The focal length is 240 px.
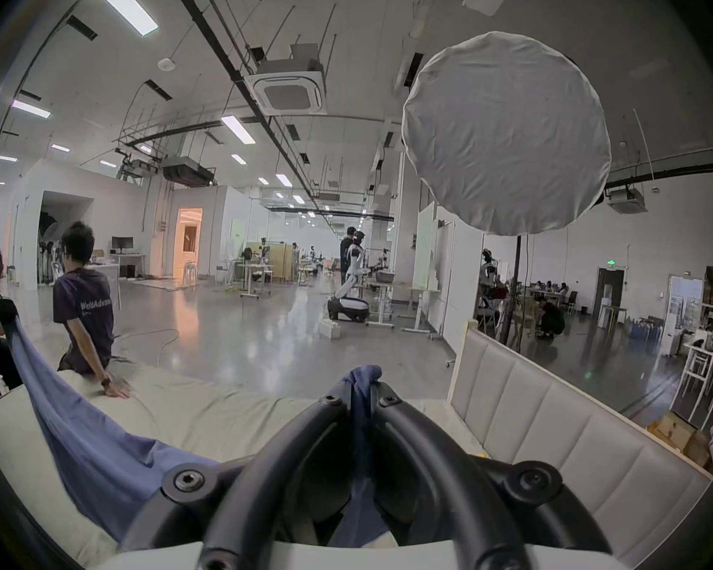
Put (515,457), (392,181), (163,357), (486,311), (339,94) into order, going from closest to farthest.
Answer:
(515,457), (163,357), (486,311), (339,94), (392,181)

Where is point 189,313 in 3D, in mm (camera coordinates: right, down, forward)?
(-2811, 485, 3339)

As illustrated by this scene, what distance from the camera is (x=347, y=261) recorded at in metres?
4.09

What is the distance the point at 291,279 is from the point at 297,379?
16.896 ft

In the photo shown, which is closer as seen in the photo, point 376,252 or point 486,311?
point 486,311

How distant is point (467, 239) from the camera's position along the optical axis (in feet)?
8.75

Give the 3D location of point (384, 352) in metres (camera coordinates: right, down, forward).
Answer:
(0.332, 0.815, 2.785)

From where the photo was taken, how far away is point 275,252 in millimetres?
6721

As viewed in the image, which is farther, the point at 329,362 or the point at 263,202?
the point at 263,202

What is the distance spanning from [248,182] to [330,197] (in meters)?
2.85

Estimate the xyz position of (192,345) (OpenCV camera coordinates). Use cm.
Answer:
(-188.6, 69.4, 224.9)

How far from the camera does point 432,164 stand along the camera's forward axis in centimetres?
87.7

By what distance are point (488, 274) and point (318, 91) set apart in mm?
4295

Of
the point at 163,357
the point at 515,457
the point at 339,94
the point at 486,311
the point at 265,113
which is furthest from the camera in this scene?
the point at 339,94

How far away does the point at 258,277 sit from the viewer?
6539 millimetres

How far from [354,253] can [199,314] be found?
2.83 m

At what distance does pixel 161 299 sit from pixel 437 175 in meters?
5.32

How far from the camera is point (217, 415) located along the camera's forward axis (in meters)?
0.69

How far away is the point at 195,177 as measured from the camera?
5453mm

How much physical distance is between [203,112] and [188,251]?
161.09 inches

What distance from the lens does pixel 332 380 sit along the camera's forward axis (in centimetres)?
201.5

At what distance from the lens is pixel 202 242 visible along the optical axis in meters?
6.09

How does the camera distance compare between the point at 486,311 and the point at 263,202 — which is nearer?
the point at 486,311
